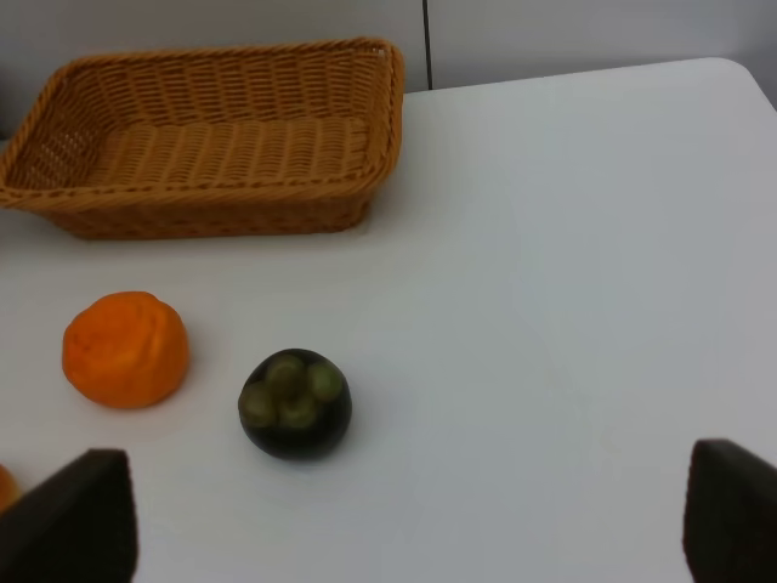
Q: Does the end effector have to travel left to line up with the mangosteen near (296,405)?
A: yes
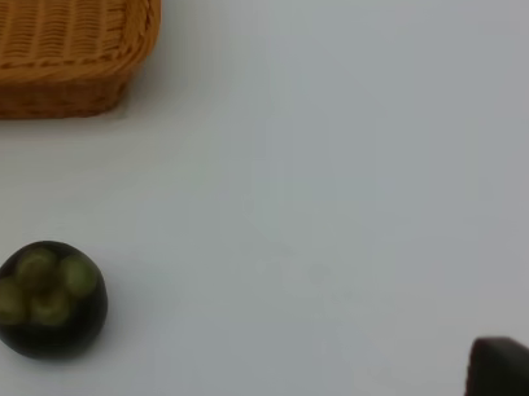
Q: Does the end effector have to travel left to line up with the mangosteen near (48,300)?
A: yes
